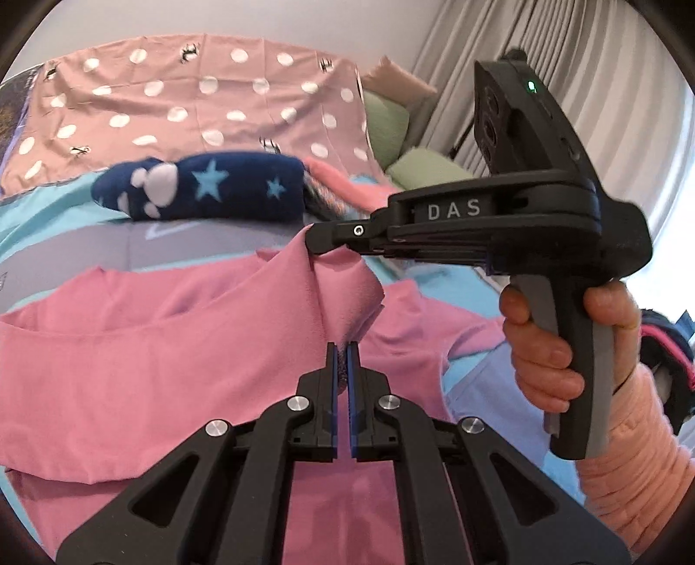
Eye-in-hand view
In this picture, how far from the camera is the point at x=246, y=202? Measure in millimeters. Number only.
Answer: 334
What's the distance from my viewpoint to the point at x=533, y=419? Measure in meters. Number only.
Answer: 0.247
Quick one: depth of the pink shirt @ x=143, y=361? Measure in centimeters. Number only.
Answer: 15.6
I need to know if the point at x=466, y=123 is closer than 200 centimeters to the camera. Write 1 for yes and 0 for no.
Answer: 1
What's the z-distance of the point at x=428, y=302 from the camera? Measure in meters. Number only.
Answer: 0.341
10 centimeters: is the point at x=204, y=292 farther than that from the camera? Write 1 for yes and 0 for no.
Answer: 1
